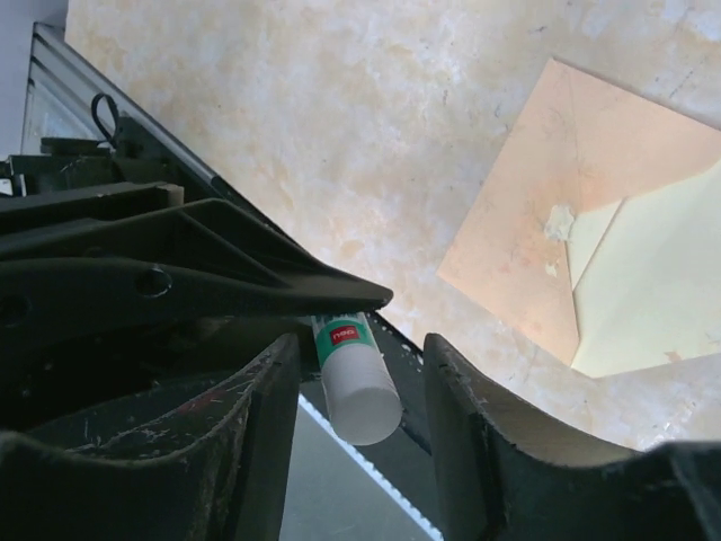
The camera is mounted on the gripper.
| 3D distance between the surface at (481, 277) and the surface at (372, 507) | 24 cm |
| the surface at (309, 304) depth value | 16 cm |
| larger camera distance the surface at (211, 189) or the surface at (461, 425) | the surface at (211, 189) |
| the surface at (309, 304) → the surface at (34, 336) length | 7 cm |
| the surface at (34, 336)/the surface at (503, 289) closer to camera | the surface at (34, 336) |
